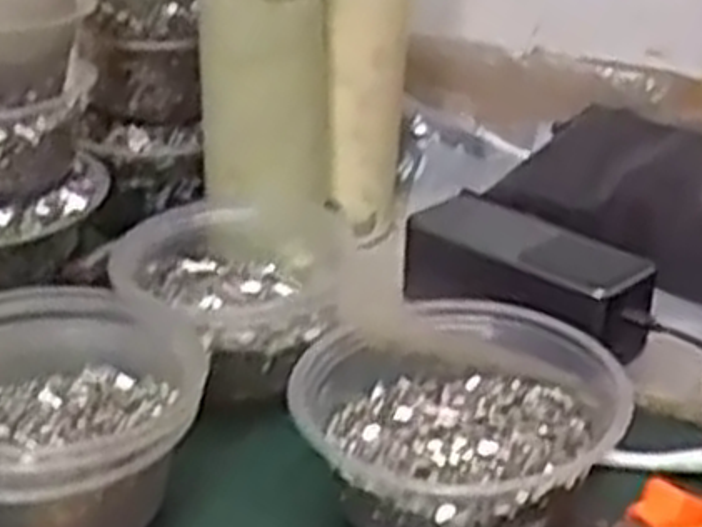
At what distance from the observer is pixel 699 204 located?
2.207 feet

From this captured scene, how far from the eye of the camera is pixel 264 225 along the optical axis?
0.654 meters

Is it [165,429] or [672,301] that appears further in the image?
[672,301]

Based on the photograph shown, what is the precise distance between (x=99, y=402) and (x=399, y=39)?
27.9cm

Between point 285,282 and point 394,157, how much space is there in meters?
0.140

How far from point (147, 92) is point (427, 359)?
0.235 meters

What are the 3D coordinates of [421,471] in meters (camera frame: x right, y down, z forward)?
(0.028, 0.081, 0.489)

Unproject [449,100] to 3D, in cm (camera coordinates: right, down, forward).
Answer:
(6.7, -11.0, 83.7)

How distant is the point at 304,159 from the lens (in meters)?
0.682

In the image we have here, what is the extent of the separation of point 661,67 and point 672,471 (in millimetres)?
302

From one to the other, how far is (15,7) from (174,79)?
0.385 feet

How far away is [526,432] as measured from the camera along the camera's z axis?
0.523 m

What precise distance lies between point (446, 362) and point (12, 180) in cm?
23.7

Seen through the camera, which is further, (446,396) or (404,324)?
(404,324)

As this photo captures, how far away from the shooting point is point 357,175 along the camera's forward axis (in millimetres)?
724

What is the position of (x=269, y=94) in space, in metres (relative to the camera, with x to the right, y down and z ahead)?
(-0.042, -0.088, 0.651)

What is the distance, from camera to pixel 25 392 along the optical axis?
0.537 m

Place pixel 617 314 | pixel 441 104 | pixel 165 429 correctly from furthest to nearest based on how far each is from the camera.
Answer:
pixel 441 104 > pixel 617 314 > pixel 165 429

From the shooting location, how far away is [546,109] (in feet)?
2.628

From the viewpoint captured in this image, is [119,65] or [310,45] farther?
[119,65]

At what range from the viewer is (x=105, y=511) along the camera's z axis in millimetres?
481

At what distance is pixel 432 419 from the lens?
1.747 feet

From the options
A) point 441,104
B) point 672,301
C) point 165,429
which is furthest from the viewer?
point 441,104
